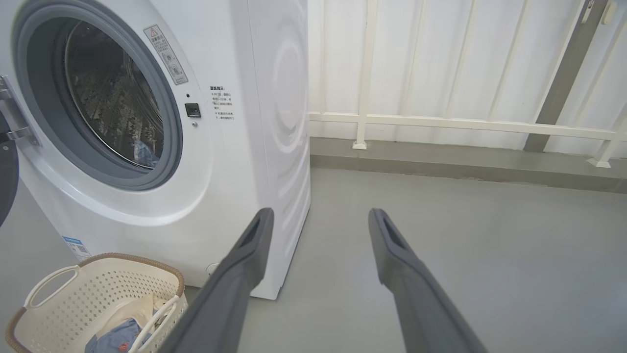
How far does the white railing near (465,122) lie from the point of view of this shot? A rough figure will do. Don't use digits. If it isn't there, say "NOT_FOUND".
=> One hundred three centimetres
Camera distance of the spot at (56,274)? A rough figure will do. Don't use digits.
=> Forty-six centimetres
